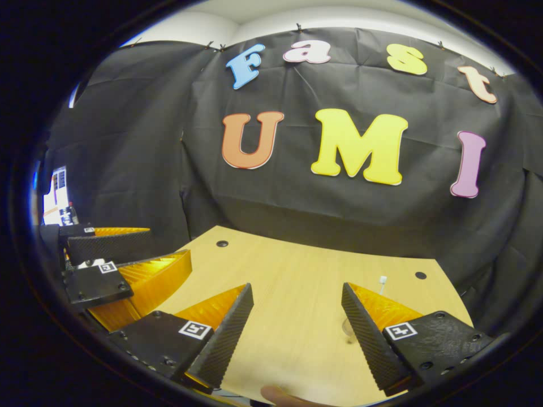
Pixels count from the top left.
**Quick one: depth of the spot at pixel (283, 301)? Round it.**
about 44cm

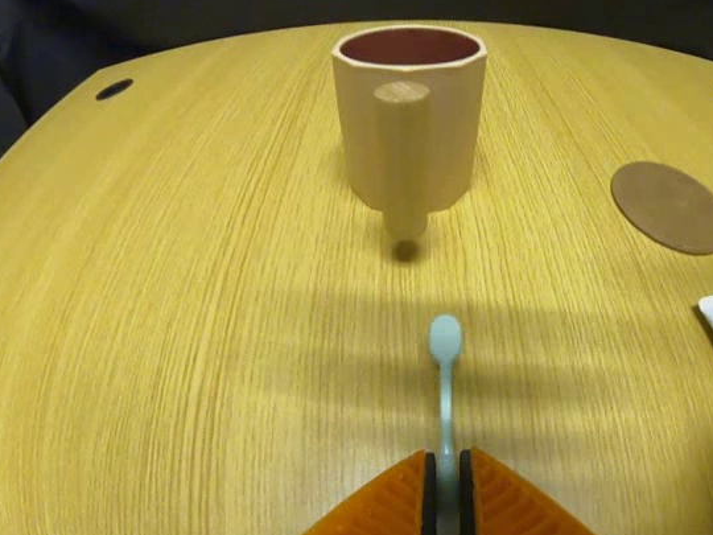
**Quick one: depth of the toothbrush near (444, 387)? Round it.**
about 16cm

